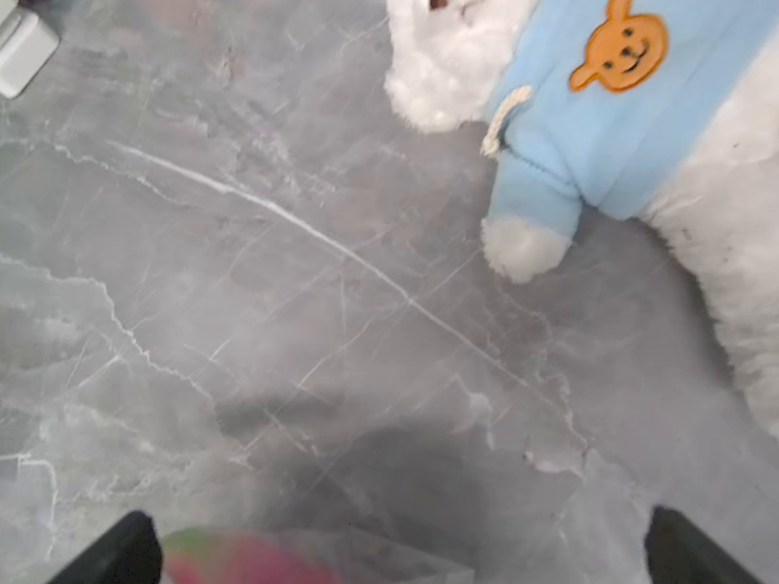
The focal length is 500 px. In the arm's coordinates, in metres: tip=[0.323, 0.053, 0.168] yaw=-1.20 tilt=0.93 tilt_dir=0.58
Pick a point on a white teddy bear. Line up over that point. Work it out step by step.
White teddy bear: pixel (649, 46)
Spot straight below the gripper: (477, 519)
Gap right in the image ≈ 0.087 m
Gap up in the image ≈ 0.161 m
Image right, in the arm's axes = (cos(yaw), sin(yaw)) = (cos(-1.20), sin(-1.20)) = (0.362, -0.932)
Image up, in the arm's axes = (-sin(yaw), cos(yaw)) = (0.932, 0.362)
Move = gap right · image right + gap up · image up = 0.087 · (0.362, -0.932) + 0.161 · (0.932, 0.362) = (0.182, -0.023) m
Target = tip + move = (0.323, 0.053) + (0.182, -0.023) = (0.505, 0.030) m
Length of the move = √(0.182² + (-0.023)²) = 0.183 m
Lined up already (within 0.02 m)? 0.183 ≥ 0.02, so no
